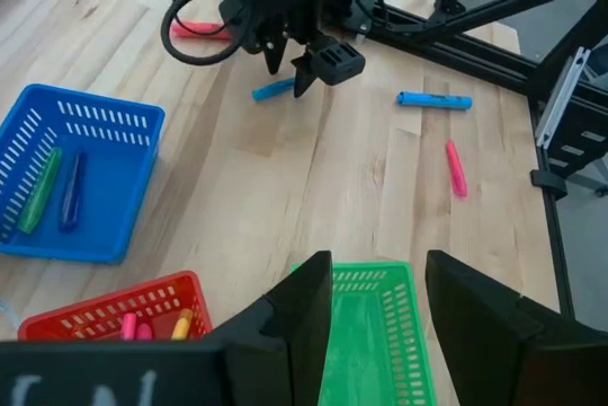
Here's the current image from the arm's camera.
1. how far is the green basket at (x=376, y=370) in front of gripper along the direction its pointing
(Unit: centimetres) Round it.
The green basket at (x=376, y=370): 17 centimetres.
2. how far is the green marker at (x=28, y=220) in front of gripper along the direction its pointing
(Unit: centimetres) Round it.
The green marker at (x=28, y=220): 19 centimetres.
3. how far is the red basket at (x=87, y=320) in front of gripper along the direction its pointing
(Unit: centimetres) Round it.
The red basket at (x=87, y=320): 13 centimetres.
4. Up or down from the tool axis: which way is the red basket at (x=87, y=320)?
To aim directly at the red basket at (x=87, y=320), the end effector must shift, in its own frame, down.
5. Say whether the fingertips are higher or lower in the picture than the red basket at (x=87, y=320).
The fingertips are higher in the picture.
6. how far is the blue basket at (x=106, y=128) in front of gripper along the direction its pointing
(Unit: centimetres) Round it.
The blue basket at (x=106, y=128): 26 centimetres.
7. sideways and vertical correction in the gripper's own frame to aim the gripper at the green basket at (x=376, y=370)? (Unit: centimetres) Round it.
The sideways and vertical offset from the gripper's axis to the green basket at (x=376, y=370) is 2 centimetres right and 21 centimetres down.
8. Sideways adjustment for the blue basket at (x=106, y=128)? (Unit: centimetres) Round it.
Around 25 centimetres left.
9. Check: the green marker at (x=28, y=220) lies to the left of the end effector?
yes
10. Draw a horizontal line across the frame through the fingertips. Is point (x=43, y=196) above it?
Yes.
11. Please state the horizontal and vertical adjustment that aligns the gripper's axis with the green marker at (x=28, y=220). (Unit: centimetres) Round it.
It's 29 centimetres left and 6 centimetres down in the gripper's frame.
